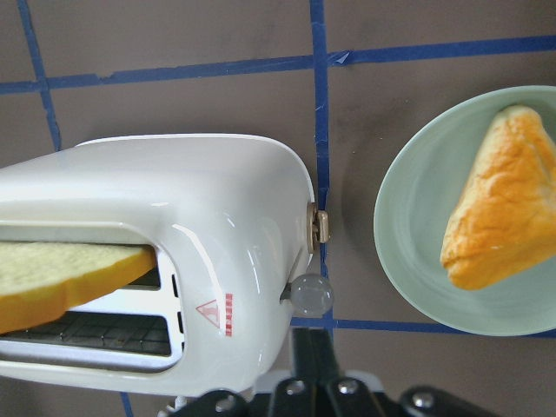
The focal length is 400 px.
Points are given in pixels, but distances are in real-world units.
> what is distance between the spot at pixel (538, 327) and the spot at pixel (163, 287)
approximately 0.302 m
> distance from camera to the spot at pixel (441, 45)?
approximately 0.288 m
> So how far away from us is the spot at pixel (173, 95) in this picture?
approximately 0.338 m
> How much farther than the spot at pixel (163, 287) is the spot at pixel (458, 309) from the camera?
approximately 0.133 m
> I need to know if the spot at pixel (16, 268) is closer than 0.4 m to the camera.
yes
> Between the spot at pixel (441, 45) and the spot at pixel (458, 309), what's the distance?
approximately 0.215 m
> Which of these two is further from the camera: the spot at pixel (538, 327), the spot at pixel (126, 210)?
the spot at pixel (538, 327)
